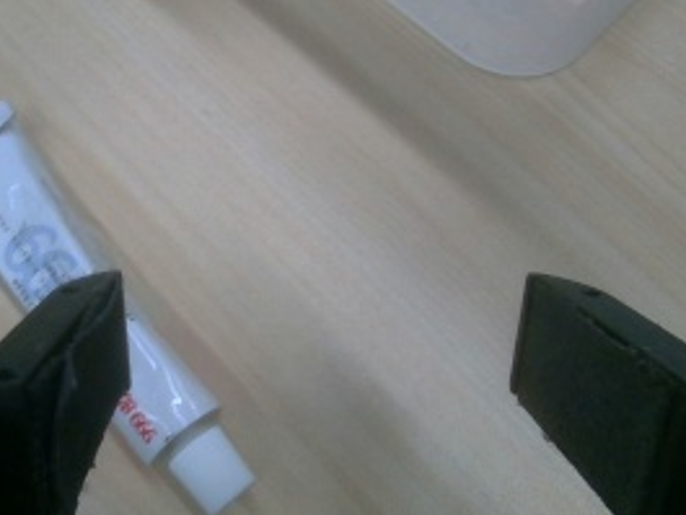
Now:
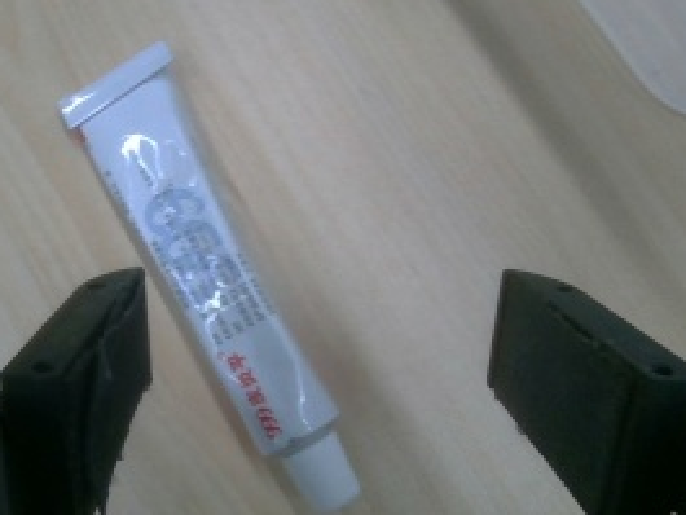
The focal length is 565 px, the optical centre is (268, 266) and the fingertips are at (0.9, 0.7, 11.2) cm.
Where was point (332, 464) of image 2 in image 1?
[219, 458]
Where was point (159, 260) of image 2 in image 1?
[21, 296]
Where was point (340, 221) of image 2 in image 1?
[201, 230]
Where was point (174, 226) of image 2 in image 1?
[32, 261]
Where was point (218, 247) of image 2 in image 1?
[74, 270]
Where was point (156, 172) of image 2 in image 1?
[11, 216]
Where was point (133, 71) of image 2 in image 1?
out of view
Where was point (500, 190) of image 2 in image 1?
[352, 173]
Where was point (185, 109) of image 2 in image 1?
[34, 156]
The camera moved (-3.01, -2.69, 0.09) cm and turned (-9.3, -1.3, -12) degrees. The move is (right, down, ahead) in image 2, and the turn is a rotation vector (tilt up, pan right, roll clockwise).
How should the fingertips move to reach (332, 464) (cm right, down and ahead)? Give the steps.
Match in image 1: (219, 458)
Lens distortion: small
With the camera's turn undone = (219, 458) rotated by (9.3, 1.3, 12) degrees = (206, 348)
Parallax in x = 206 - 332 = -126 px
Pixels from centre = 206 - 268 = -62 px
Depth = (focal length * move right - pixels from centre * move ahead) / parallax = (565 * (-3.01) - (-62) * 0.09) / (-126) = (-1700.65 - (-5.58)) / (-126) = -1695.07 / (-126) = 13.5 cm
Right of the camera = (x - centre x) * depth / focal length = (332 - 268) * 13.5 / 565 = 1.5 cm
Down from the camera = (y - centre y) * depth / focal length = (464 - 266) * 13.5 / 565 = 4.7 cm
From the fingertips = (right, down, depth) - fingertips = (1.5, 4.7, 13.5) - (0.9, 0.7, 11.2) = (0.6, 4.0, 2.3) cm
If I closed now, would that point be between the fingertips? no
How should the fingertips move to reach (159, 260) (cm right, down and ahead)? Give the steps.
Match in image 1: (21, 296)
Lens distortion: small
With the camera's turn undone = (21, 296) rotated by (9.3, 1.3, 12) degrees = (42, 154)
Parallax in x = 42 - 159 = -117 px
Pixels from centre = 42 - 268 = -226 px
Depth = (focal length * move right - pixels from centre * move ahead) / parallax = (565 * (-3.01) - (-226) * 0.09) / (-117) = (-1700.65 - (-20.34)) / (-117) = -1680.31 / (-117) = 14.4 cm
Right of the camera = (x - centre x) * depth / focal length = (159 - 268) * 14.4 / 565 = -2.8 cm
Down from the camera = (y - centre y) * depth / focal length = (260 - 266) * 14.4 / 565 = -0.2 cm
From the fingertips = (right, down, depth) - fingertips = (-2.8, -0.2, 14.4) - (0.9, 0.7, 11.2) = (-3.7, -0.9, 3.2) cm
If I closed now, would that point be between the fingertips? no
